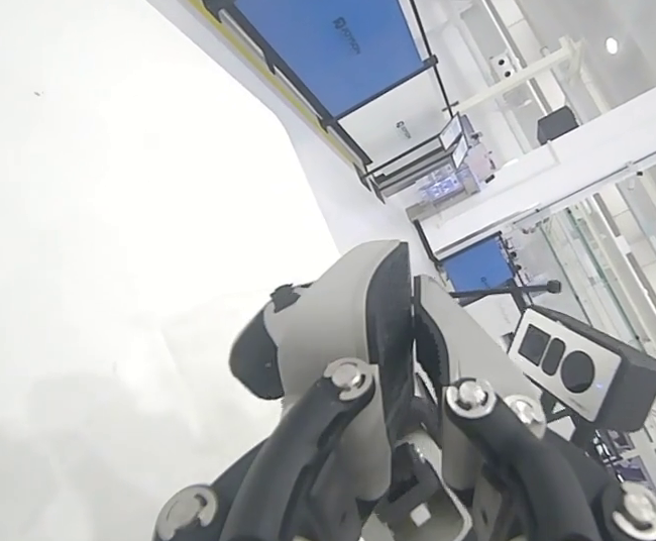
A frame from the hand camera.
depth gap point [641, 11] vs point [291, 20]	73 cm
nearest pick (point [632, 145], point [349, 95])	point [632, 145]
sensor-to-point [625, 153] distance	257 cm
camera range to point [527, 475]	7 cm
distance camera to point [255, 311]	42 cm
